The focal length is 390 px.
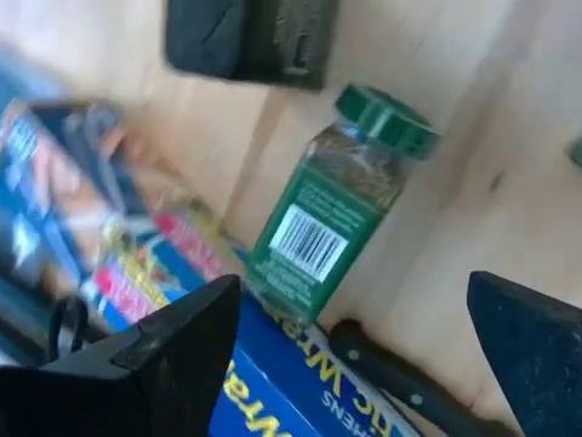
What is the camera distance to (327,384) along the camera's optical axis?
19.6cm

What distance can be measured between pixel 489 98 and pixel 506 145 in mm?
21

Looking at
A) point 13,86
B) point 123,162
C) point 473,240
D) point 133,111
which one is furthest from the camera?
point 13,86

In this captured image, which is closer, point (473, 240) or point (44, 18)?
point (473, 240)

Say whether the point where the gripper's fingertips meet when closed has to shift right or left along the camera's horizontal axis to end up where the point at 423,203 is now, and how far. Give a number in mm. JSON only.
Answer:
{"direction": "right", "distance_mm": 47}

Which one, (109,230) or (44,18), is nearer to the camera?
(109,230)

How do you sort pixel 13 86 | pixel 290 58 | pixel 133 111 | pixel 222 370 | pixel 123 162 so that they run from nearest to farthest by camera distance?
pixel 222 370
pixel 290 58
pixel 123 162
pixel 133 111
pixel 13 86

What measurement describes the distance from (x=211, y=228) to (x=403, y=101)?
12.1cm

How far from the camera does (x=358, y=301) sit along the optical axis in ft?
0.69

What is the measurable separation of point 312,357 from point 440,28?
166mm

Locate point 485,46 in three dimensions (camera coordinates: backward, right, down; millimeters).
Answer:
(-158, 81, -72)

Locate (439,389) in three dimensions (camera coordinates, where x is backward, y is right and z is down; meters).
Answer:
(-0.204, 0.079, 0.091)

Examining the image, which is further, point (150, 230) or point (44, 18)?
point (44, 18)

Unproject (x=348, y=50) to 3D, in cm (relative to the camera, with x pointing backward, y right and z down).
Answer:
(-18.0, 2.7, -7.8)

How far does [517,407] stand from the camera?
0.265ft

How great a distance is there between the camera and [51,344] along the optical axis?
279mm

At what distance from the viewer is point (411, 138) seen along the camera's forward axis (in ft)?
0.47

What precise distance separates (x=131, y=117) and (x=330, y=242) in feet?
0.50

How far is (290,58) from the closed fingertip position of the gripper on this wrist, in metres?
0.09

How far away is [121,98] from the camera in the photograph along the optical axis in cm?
23.7

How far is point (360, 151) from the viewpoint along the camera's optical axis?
0.15 metres

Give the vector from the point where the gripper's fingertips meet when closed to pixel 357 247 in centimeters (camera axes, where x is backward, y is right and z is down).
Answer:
(-4.9, 1.0, -0.8)

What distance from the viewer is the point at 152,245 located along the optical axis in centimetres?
18.8

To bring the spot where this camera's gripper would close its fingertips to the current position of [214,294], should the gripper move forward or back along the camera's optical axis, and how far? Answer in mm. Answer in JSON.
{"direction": "back", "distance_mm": 19}

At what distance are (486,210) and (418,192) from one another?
0.03 metres

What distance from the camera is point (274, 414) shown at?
0.18 meters

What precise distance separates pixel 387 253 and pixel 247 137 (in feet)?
0.31
